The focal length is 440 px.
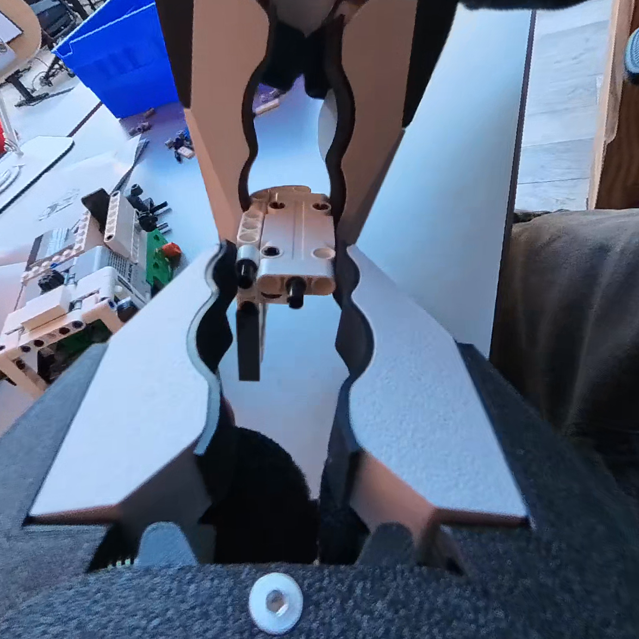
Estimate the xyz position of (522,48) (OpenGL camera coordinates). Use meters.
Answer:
(0.146, 0.200, -0.325)

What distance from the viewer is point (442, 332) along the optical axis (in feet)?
0.331

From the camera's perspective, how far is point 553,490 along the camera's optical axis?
7.1 centimetres

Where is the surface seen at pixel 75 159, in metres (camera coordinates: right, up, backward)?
(-0.318, 0.209, -0.532)

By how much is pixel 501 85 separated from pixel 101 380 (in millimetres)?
331

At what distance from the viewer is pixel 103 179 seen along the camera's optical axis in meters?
0.453

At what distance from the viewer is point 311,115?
378mm

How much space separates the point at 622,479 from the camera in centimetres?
28.0

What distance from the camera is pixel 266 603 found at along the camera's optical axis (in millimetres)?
53

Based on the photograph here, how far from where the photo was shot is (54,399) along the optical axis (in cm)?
7.7

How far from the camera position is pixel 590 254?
0.377 metres

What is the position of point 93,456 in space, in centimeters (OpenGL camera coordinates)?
(-3.7, -2.2, -6.9)

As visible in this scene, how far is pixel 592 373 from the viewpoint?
0.315 metres

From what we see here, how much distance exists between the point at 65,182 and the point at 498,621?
57.6cm
